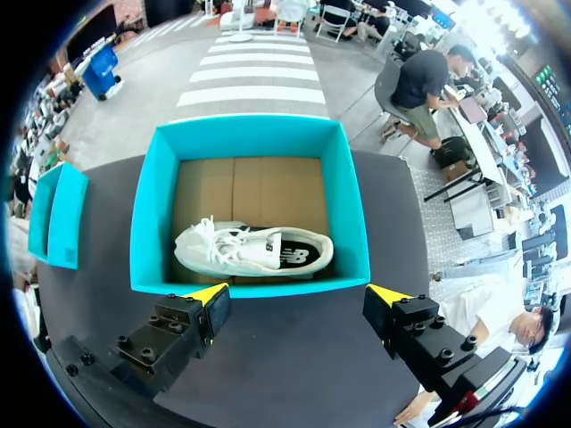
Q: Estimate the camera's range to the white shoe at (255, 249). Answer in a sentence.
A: The white shoe at (255, 249) is at a depth of 27.7 cm.
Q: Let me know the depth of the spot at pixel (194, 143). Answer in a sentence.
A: The distance between the lens and the spot at pixel (194, 143) is 33.4 cm.
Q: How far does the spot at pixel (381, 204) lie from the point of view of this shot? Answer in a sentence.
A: Looking through the camera, the spot at pixel (381, 204) is about 46.7 cm away.
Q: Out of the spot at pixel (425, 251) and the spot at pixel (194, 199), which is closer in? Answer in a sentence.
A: Weighing the spot at pixel (425, 251) against the spot at pixel (194, 199) for camera distance, the nearer is the spot at pixel (194, 199).
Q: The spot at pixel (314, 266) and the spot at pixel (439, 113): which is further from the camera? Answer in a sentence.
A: From the camera's viewpoint, the farther of the spot at pixel (314, 266) and the spot at pixel (439, 113) is the spot at pixel (439, 113).
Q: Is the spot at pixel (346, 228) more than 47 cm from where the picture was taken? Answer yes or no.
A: no
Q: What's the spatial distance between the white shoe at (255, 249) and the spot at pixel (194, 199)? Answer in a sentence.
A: The distance from the white shoe at (255, 249) to the spot at pixel (194, 199) is 21.1 cm.
